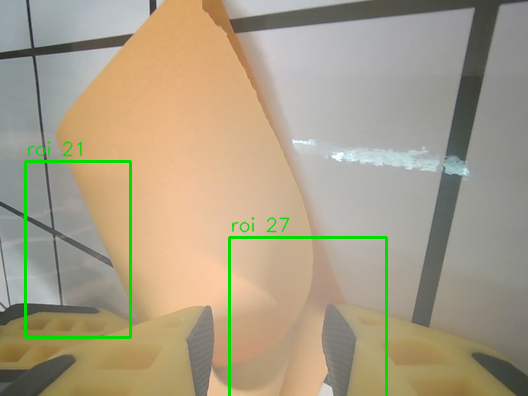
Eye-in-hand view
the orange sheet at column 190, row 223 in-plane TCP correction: Left by 2.8 cm, up by 1.2 cm.
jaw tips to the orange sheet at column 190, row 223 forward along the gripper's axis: 3.4 cm.
